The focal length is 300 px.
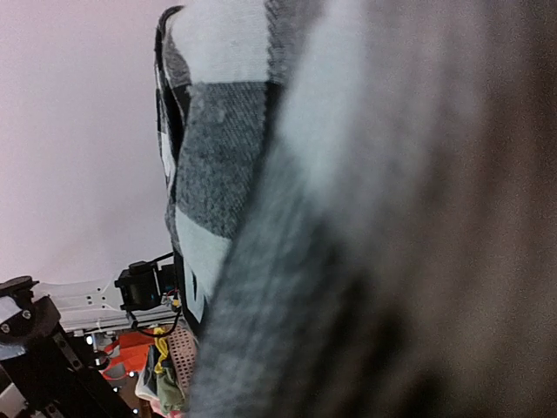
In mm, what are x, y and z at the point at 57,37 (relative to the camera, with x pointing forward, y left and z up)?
(462, 504, 385)

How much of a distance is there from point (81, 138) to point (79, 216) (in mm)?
189

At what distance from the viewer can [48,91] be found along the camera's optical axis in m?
0.494

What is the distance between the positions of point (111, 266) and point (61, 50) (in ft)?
1.816

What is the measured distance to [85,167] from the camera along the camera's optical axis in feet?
1.933

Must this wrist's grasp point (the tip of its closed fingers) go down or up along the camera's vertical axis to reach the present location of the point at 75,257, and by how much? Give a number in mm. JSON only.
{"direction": "down", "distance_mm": 74}

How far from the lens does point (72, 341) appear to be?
0.641ft

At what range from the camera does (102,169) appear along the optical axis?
609 millimetres

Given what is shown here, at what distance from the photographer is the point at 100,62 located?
0.529 m

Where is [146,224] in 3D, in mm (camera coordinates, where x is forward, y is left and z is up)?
(696, 335, -41)

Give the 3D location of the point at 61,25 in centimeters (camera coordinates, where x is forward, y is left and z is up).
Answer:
(45.6, 49.5, 41.3)

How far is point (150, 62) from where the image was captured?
0.580 m

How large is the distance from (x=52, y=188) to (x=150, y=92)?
0.329m

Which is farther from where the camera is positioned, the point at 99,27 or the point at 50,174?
the point at 50,174

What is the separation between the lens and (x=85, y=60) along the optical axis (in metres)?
0.512

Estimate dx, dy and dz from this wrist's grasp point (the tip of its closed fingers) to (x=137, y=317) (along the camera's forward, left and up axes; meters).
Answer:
(0.578, 0.367, -0.229)

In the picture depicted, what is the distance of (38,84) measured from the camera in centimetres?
47.7

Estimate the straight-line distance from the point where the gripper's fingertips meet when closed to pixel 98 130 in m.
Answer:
0.679

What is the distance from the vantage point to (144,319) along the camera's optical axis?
2.202 feet

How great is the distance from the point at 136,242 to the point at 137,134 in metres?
0.272

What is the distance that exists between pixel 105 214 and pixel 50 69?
0.378 metres

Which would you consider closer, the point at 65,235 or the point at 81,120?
the point at 81,120

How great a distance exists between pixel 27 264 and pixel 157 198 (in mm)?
417

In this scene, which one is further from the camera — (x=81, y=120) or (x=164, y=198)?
(x=164, y=198)
